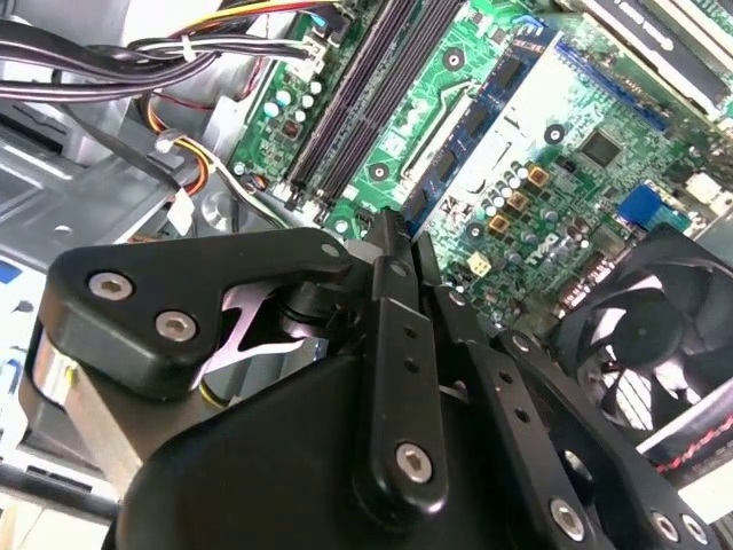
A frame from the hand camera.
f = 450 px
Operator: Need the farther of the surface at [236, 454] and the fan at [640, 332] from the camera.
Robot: fan at [640, 332]
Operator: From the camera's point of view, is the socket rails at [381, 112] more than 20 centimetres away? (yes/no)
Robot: yes
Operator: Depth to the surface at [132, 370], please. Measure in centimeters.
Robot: 6.8
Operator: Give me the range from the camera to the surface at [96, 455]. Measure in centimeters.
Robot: 7.1
